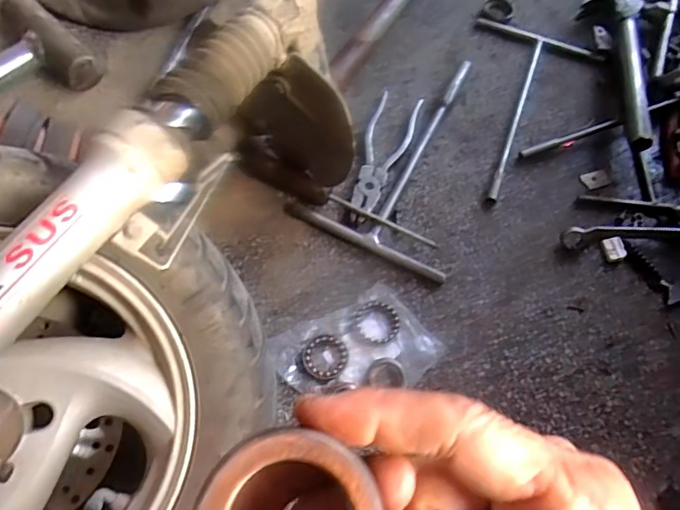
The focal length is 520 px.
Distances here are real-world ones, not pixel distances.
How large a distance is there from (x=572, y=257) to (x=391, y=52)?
0.347 metres

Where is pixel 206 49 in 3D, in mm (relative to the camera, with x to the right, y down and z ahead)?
(-97, -149, 378)

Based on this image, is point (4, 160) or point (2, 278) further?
point (4, 160)

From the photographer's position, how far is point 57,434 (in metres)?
0.368

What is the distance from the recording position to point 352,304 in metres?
0.524

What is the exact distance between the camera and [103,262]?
0.385m

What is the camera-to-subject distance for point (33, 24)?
59.4 cm

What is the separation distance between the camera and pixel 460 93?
0.652m

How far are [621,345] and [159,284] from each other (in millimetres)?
452

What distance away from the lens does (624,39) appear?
65.9cm

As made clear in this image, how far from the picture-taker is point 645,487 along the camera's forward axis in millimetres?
469

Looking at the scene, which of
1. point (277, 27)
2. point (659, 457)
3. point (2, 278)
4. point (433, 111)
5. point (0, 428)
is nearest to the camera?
point (2, 278)

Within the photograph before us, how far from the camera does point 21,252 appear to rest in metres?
0.301

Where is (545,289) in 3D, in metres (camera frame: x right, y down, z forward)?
(0.221, 0.038, 0.549)

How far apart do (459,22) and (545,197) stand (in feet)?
0.937

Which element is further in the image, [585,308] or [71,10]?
[71,10]

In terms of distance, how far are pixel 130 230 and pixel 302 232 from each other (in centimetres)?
23.9

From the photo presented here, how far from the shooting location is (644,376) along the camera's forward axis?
1.680 ft

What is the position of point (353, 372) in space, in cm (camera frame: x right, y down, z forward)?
(1.3, 11.3, 49.9)

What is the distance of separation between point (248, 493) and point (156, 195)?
0.230m

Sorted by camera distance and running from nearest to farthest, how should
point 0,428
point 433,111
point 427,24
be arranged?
point 0,428
point 433,111
point 427,24

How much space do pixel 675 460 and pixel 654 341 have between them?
0.377 ft

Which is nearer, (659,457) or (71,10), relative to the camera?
(659,457)
